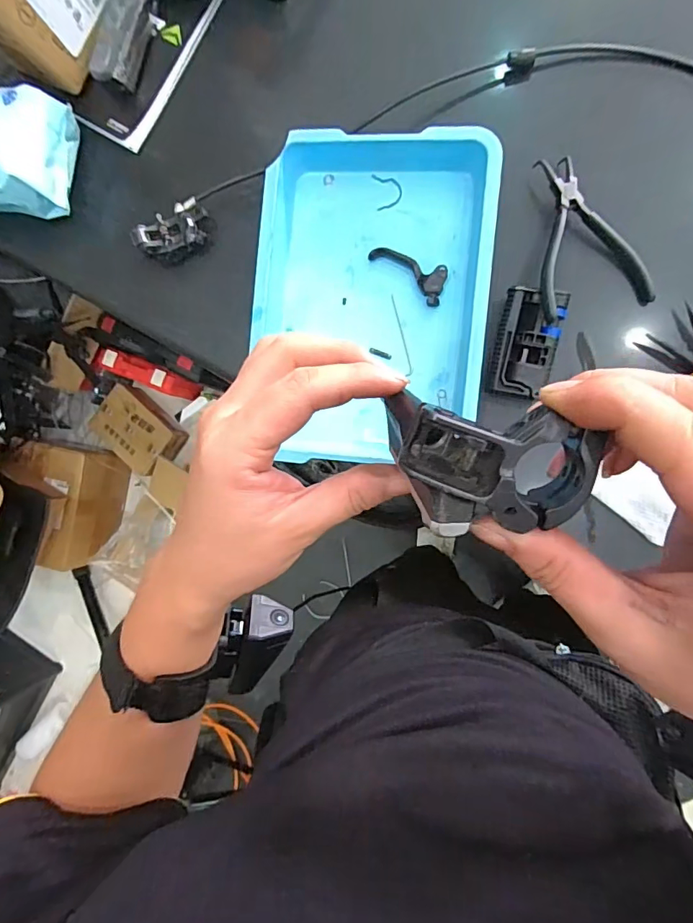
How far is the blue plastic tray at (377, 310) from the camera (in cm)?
46.4
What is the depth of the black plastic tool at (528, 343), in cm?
43.9
